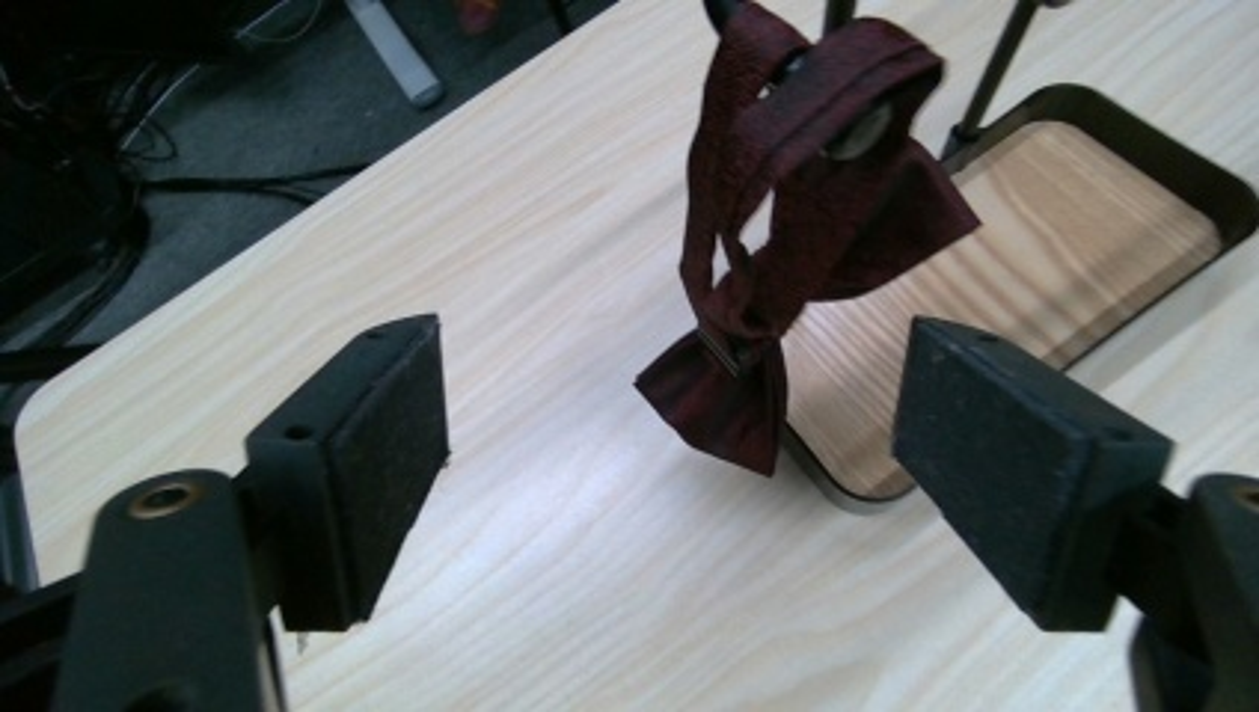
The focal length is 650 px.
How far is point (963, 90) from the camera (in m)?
0.323
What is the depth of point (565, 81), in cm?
38.0
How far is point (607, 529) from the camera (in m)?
0.270
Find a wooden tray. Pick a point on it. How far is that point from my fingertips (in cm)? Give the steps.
Where the fingertips would meet: at (687, 367), depth ≈ 11.2 cm
Wooden tray: at (1109, 212), depth ≈ 27.2 cm
Ahead = object depth - fingertip depth = 27.2 - 11.2 = 16.0 cm
Right of the fingertips ≈ 19.4 cm
Down from the fingertips ≈ -6.3 cm
Straight-line distance = √(ahead² + right² + down²) = √(16.0² + 19.4² + (-6.3)²) = 25.9 cm
